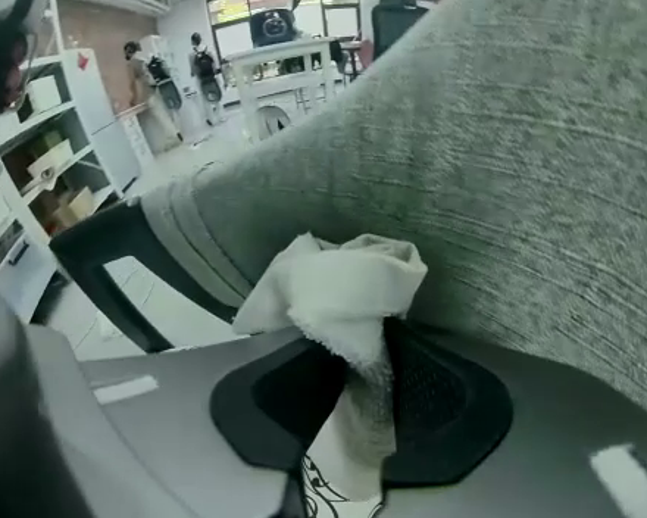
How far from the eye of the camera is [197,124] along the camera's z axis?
3.373 m

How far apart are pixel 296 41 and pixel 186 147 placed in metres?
2.370

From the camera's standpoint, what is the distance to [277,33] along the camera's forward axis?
34.24 inches

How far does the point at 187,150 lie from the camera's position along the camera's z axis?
7.912 ft

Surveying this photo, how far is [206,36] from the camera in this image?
10.748ft

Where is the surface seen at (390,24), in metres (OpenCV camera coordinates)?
(0.373, -1.531, 0.918)

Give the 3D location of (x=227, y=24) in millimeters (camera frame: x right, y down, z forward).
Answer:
(-2507, -4983, 3226)

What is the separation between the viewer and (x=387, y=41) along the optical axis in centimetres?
102.9

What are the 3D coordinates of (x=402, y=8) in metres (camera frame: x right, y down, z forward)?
(0.434, -1.606, 0.814)

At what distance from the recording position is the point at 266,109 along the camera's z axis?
1.345m

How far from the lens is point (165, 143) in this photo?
2807 millimetres

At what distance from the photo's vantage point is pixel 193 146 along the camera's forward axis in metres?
2.484

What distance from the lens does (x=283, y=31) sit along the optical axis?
2.866 feet
